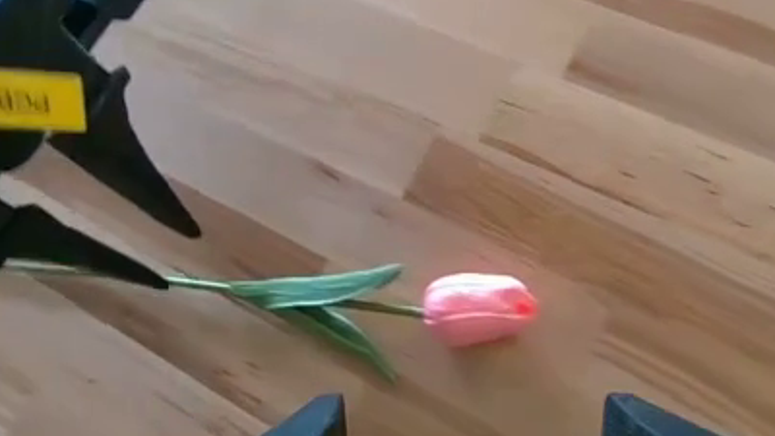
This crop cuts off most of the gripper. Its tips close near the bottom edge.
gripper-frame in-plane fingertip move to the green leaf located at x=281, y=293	left by 85 mm, down by 47 mm
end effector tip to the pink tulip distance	167 mm
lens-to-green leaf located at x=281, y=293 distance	317 mm
